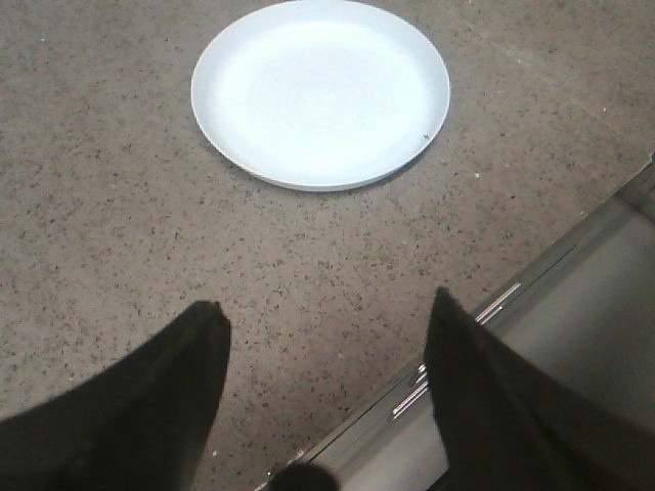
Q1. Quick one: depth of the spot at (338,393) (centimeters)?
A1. 27.2

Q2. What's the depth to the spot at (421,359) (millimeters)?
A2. 285

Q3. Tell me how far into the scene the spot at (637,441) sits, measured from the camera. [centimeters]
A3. 6.7

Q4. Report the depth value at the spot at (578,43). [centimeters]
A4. 40.9

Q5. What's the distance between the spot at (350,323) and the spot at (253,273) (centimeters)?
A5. 6.7

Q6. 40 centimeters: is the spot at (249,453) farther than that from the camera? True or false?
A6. False.

